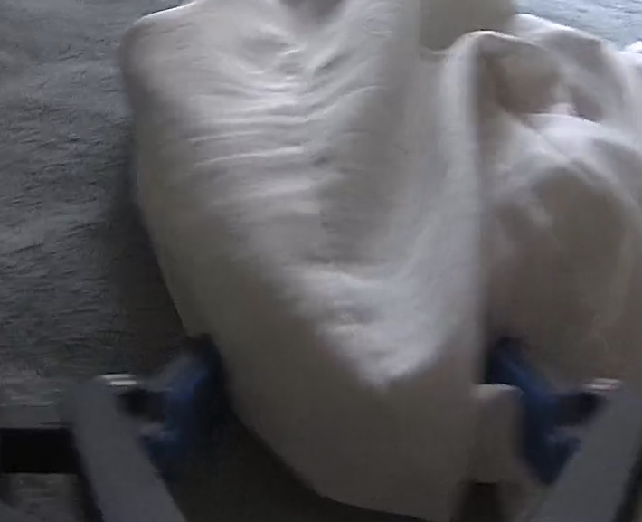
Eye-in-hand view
Relative to the camera, the point at (346, 276) sits at a depth of 131 millimeters.
The picture puts the point at (362, 112) at a depth of 155 millimeters.
Measured from the camera, the point at (208, 96) is 169 millimeters away.
